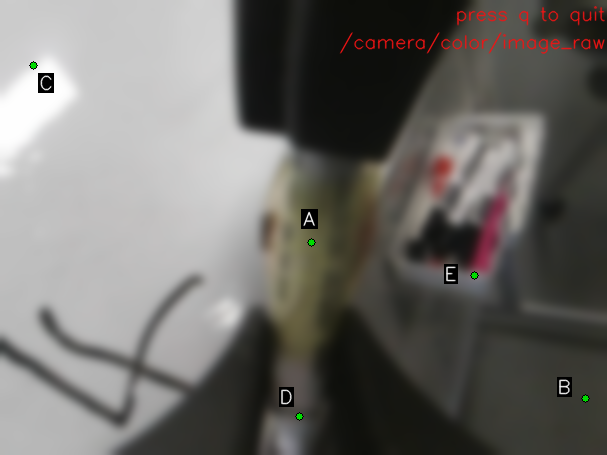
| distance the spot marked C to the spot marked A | 0.181 m |
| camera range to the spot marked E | 0.383 m |
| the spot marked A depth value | 0.088 m |
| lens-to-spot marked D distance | 0.111 m |
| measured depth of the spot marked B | 0.895 m |
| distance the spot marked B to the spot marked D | 0.999 m |
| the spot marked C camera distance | 0.206 m |
